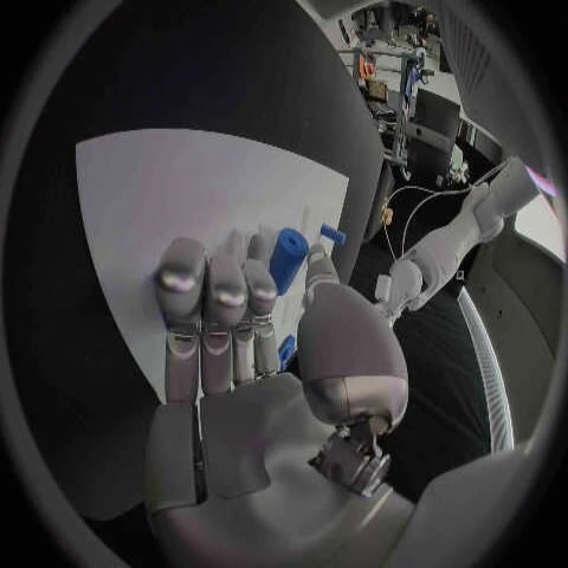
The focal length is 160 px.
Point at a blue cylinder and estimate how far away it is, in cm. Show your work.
Pixel: (290, 249)
Edge pixels: (272, 255), (298, 268)
Size in the image = √((298 − 272)² + (268 − 255)²) = 29 px
Actual size ≈ 2.9 cm
Distance from the camera = focal length × actual size ÷ size in the image = 160 × 2.9 ÷ 29 = 16.0 cm
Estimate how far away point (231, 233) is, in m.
0.134
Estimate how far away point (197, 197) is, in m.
0.099
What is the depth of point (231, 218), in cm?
12.8
